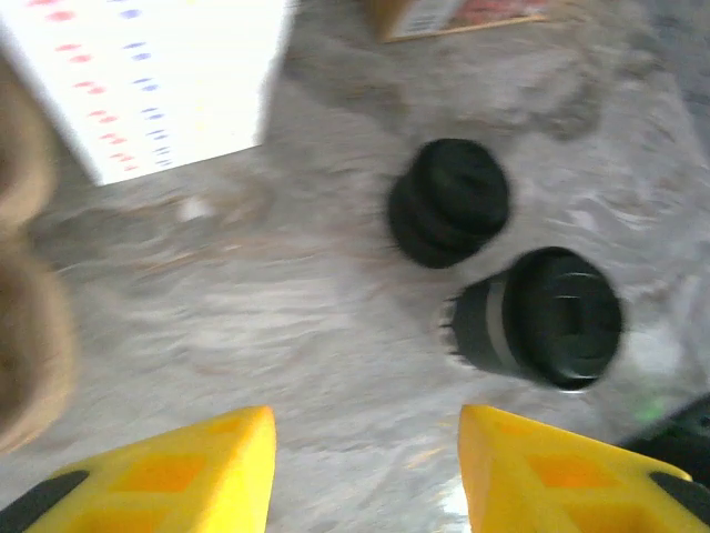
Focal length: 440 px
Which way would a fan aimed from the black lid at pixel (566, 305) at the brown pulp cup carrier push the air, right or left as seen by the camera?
left
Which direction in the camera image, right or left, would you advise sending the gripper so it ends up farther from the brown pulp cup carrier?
right
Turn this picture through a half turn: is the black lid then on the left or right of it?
left
